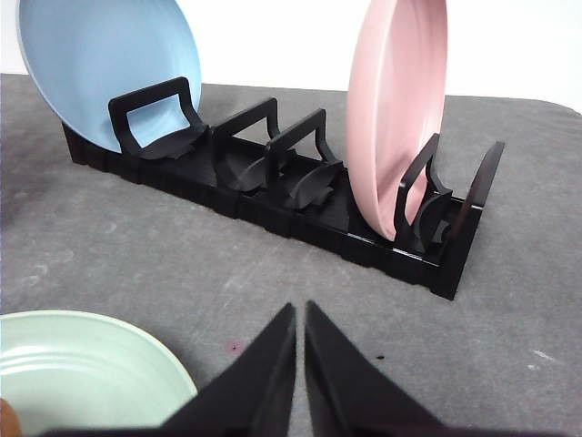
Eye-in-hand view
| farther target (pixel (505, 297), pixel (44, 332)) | Pixel (505, 297) |
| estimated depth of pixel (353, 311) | 0.284 m |
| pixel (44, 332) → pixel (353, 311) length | 0.188 m |
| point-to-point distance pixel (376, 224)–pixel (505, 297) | 0.115 m |
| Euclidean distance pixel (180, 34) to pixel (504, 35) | 0.477 m |
